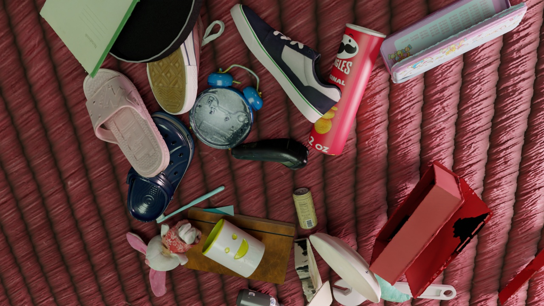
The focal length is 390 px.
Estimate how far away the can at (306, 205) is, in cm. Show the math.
Edges: (300, 188), (310, 229)
Physical size across the view: about 8.8 cm
Size in the image = sqrt((310 - 300)^2 + (229 - 188)^2) = 42 px
Distance = focal length * physical size / size in the image = 390 * 8.8 / 42 = 81.7 cm
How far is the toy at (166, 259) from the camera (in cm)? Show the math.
Edges: (129, 232), (161, 296)
Physical size across the view: about 15.3 cm
Size in the image = sqrt((161 - 129)^2 + (296 - 232)^2) = 72 px
Distance = focal length * physical size / size in the image = 390 * 15.3 / 72 = 82.9 cm
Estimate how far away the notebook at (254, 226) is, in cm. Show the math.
Edges: (186, 218), (294, 237)
Physical size across the view: about 24.3 cm
Size in the image = sqrt((294 - 186)^2 + (237 - 218)^2) = 110 px
Distance = focal length * physical size / size in the image = 390 * 24.3 / 110 = 86.2 cm
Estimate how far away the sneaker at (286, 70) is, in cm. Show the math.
Edges: (238, 3), (327, 112)
Physical size across the view: about 23.4 cm
Size in the image = sqrt((327 - 238)^2 + (112 - 3)^2) = 141 px
Distance = focal length * physical size / size in the image = 390 * 23.4 / 141 = 64.7 cm
